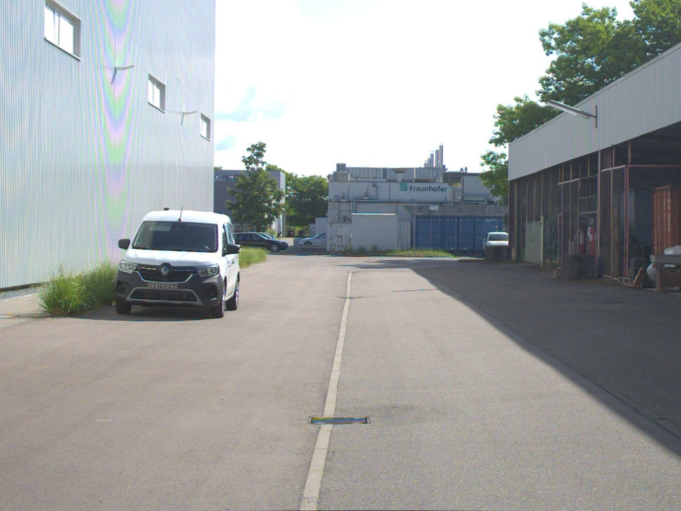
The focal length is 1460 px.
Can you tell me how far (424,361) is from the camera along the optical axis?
1744 centimetres

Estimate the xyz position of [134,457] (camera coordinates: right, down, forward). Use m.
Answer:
(-1.40, 1.36, 9.90)

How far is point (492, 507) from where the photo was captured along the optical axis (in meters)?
8.23

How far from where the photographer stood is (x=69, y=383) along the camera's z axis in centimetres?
1418

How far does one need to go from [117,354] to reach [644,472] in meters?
9.50

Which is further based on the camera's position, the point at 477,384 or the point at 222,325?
the point at 222,325

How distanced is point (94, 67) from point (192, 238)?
1217 cm

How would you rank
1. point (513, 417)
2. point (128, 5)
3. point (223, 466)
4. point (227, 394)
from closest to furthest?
point (223, 466) → point (513, 417) → point (227, 394) → point (128, 5)

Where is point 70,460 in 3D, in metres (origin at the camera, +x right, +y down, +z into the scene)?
(-1.77, 1.34, 9.63)

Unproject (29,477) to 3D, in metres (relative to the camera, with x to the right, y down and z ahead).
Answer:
(-1.90, 1.35, 8.94)

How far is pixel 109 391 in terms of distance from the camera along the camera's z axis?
13680 millimetres

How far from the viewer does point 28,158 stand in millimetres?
30067

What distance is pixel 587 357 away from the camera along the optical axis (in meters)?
17.2

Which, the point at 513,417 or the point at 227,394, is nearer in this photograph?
the point at 513,417

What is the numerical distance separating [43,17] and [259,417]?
68.3 ft

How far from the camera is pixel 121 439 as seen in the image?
35.1ft

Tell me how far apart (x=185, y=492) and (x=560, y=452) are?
2.87 meters

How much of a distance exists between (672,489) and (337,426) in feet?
13.0

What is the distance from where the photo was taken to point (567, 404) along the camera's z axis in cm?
1273

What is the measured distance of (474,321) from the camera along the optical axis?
79.3ft

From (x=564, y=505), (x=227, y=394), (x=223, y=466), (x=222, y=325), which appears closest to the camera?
(x=564, y=505)

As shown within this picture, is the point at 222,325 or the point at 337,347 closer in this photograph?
the point at 337,347

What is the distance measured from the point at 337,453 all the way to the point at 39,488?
2.55 meters
